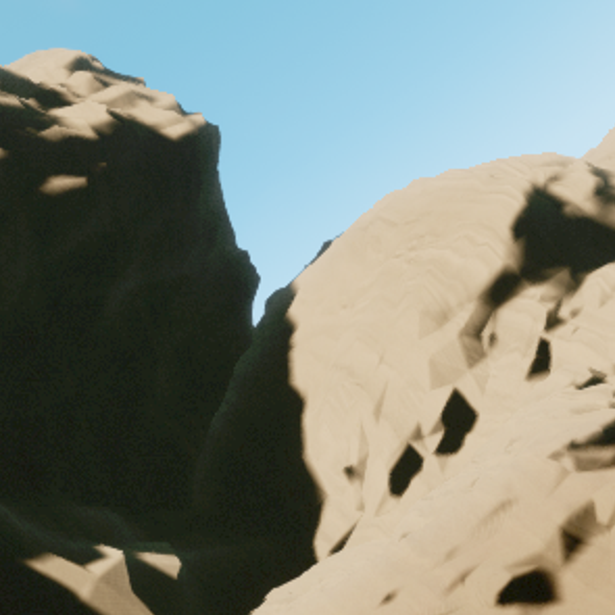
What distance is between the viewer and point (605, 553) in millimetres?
13279

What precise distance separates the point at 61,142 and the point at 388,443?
20.5m

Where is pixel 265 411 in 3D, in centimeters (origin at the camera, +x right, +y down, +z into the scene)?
(-161, 357, 2587)

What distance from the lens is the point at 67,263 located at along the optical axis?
27.3 m

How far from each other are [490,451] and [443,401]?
289cm

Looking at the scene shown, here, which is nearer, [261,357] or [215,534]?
[215,534]

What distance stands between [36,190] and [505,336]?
752 inches

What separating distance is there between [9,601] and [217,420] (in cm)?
1078

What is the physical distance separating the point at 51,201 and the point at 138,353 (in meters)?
7.41

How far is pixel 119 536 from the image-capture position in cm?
2136

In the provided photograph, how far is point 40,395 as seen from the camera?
80.1 ft

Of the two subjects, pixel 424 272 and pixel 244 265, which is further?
pixel 244 265

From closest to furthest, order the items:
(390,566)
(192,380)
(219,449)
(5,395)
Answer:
(390,566), (5,395), (219,449), (192,380)

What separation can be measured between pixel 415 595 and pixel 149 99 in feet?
114

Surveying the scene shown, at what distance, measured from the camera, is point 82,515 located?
2044 centimetres

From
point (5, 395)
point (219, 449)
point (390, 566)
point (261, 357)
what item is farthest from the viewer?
point (261, 357)

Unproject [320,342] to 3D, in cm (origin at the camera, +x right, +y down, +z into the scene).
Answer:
(40, 107, 2542)

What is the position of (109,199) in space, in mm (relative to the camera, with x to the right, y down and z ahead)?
(-9177, -5123, 29987)

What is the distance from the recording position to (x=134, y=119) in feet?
119

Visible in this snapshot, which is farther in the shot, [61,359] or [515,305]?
[61,359]

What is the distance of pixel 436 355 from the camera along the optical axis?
21.3 metres

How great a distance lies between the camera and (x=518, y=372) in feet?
67.2

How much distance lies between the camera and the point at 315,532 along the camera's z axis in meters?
22.1
